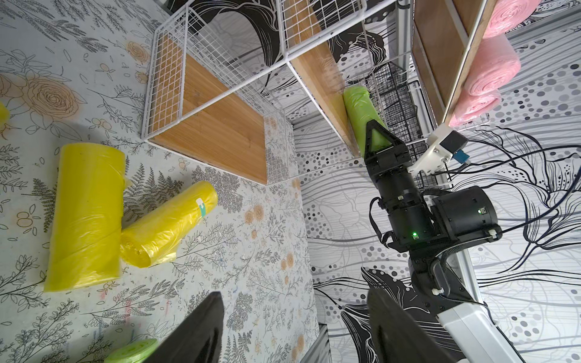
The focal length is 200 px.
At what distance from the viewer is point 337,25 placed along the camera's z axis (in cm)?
18.1

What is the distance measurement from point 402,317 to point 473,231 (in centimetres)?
29.5

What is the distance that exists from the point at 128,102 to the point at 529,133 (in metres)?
0.914

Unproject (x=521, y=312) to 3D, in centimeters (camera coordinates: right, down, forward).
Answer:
(56.8, 30.4, 50.9)

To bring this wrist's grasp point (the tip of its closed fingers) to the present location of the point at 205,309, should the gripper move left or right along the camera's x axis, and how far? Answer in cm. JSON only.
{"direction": "left", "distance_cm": 3.5}

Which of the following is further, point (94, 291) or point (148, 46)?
point (148, 46)

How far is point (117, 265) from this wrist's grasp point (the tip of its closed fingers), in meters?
0.212

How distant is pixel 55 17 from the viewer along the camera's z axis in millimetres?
238

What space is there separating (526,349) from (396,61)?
30.61 inches

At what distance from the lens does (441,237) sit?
28.9 cm

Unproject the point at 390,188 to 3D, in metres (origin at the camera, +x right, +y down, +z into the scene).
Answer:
(0.155, 0.009, 0.329)

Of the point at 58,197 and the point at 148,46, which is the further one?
the point at 148,46

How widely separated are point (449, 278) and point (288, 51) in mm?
342

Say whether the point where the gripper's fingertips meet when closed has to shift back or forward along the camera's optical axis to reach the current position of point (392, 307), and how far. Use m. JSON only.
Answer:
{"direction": "back", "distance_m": 0.025}

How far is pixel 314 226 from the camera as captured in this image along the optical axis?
2.598 ft

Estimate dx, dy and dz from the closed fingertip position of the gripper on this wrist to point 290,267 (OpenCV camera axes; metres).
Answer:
(-0.009, 0.179, 0.496)

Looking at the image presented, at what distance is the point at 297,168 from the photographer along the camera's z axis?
2.575 feet

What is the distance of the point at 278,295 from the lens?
1.678 ft

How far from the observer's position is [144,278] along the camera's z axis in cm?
26.3

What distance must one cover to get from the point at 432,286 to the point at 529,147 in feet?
1.848

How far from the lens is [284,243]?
1.935 feet

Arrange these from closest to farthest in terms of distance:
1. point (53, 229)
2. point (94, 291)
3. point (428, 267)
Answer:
point (53, 229), point (94, 291), point (428, 267)

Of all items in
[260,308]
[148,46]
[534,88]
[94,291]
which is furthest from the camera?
[534,88]

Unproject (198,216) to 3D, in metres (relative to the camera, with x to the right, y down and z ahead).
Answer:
(-0.140, 0.047, 0.300)

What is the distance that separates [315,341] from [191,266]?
0.504 metres

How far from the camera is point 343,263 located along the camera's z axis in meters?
0.722
